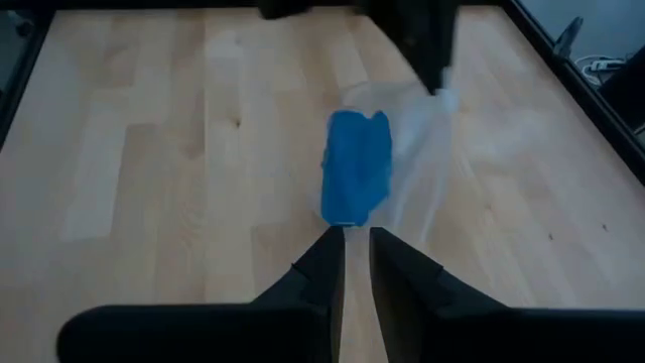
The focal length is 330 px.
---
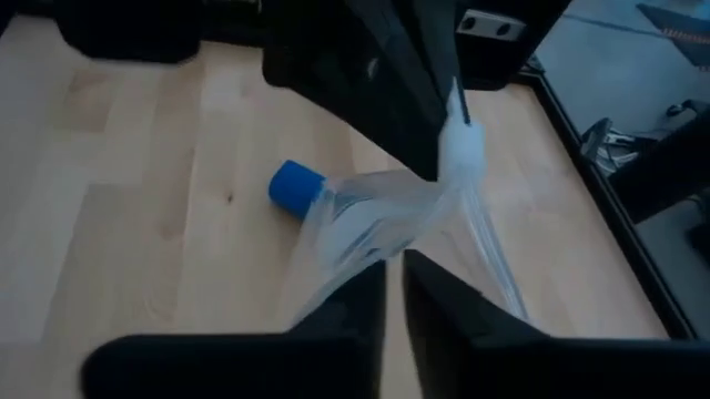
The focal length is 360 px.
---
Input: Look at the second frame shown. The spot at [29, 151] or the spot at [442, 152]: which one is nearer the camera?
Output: the spot at [442, 152]
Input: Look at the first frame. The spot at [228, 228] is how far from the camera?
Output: 31.7 centimeters
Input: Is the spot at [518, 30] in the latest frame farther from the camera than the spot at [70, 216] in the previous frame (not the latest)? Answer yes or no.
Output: no
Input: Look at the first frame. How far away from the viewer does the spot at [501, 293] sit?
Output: 30.8 centimeters
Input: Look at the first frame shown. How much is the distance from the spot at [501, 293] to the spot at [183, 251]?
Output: 30.1 centimeters
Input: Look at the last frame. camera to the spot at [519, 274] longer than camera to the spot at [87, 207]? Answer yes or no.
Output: yes
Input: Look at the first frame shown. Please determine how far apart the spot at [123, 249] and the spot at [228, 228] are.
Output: 9.5 centimeters
